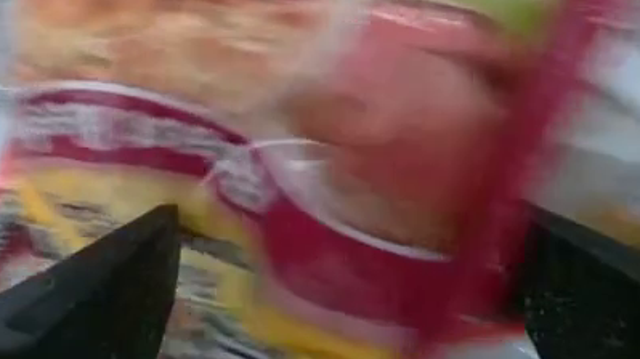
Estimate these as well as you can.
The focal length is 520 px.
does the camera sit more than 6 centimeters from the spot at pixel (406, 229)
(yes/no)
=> Yes
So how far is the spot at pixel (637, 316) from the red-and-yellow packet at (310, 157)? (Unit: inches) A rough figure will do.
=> 2 inches
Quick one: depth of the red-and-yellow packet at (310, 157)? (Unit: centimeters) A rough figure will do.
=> 9 centimeters
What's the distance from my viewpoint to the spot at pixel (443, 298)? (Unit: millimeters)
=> 97 millimeters
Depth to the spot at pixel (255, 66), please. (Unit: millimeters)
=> 87 millimeters
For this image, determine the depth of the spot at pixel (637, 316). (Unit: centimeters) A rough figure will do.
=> 7 centimeters
